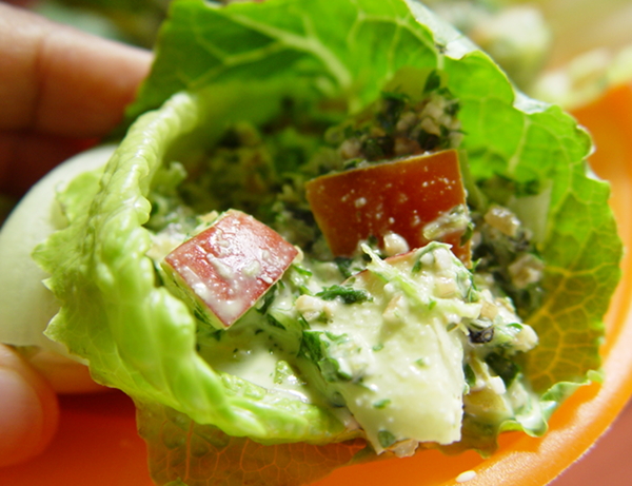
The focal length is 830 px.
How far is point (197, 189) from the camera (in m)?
0.131
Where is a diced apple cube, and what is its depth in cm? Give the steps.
Location: (392, 202)
Edges: (312, 209), (463, 198)
Size in pixels = √((463 − 312)² + (209 − 198)²) = 151 px
Real size ≈ 2.0 cm
Distance from the camera = focal length × real size / size in pixels = 830 × 2.0 / 151 = 11.0 cm
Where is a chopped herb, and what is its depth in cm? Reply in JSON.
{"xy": [343, 294], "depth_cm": 10.0}
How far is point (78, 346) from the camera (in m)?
0.099
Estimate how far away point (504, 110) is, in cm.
11.4
